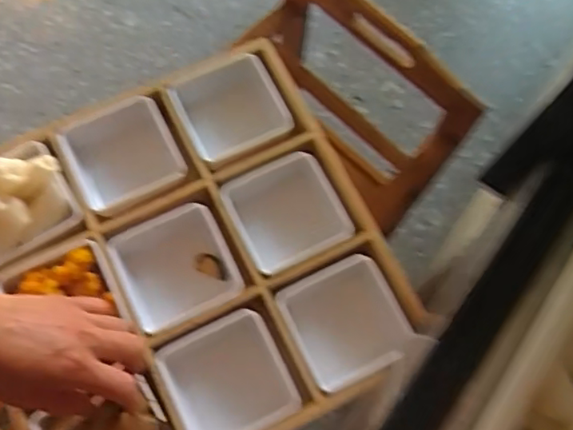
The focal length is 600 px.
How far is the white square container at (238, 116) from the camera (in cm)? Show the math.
Endpoints: (185, 129), (276, 87)
Physical span: about 9.7 cm
Span in the image = sqrt((276 - 185)^2 + (129 - 87)^2) = 100 px
Distance = focal length * physical span / span in the image = 600 * 9.7 / 100 = 58.2 cm
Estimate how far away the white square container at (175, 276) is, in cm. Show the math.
Endpoints: (124, 289), (226, 243)
Physical span: about 9.9 cm
Span in the image = sqrt((226 - 124)^2 + (289 - 243)^2) = 112 px
Distance = focal length * physical span / span in the image = 600 * 9.9 / 112 = 53.0 cm
